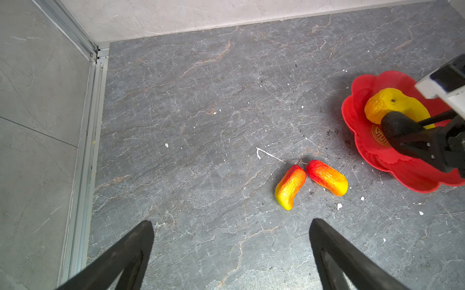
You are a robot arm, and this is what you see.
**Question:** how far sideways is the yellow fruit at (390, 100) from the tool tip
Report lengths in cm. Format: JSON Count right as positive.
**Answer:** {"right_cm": 33.2}

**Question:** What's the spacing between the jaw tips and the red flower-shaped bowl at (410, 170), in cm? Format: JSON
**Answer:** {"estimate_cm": 43.3}

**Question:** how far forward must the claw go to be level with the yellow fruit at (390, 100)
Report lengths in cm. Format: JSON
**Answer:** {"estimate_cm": 27.1}

